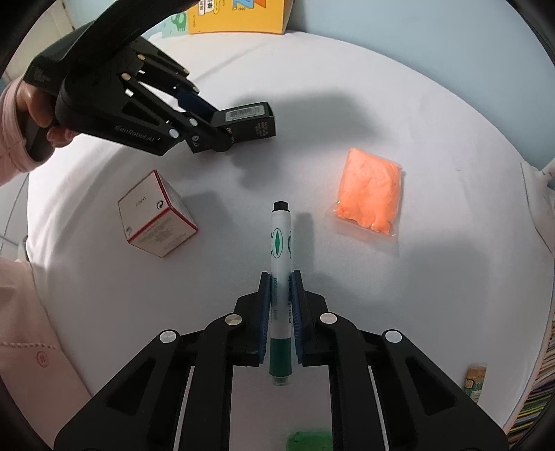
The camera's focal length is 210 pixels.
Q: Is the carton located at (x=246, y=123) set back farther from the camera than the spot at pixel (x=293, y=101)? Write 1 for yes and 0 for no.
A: 0
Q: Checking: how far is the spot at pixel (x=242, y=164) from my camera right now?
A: The spot at pixel (x=242, y=164) sits about 7.5in away.
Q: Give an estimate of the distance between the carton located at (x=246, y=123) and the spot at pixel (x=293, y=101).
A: The distance is about 3.5in.
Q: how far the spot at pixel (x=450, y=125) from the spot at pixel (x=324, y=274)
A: It comes to 11.1in.
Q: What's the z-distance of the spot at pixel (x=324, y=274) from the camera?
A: The camera is 5.9in from the spot at pixel (x=324, y=274).
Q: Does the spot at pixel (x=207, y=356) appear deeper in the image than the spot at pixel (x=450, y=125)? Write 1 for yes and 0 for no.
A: 0
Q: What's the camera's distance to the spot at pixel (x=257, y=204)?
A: Depth: 6.8in.
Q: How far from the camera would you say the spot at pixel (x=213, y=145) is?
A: I'd estimate 6.6in.
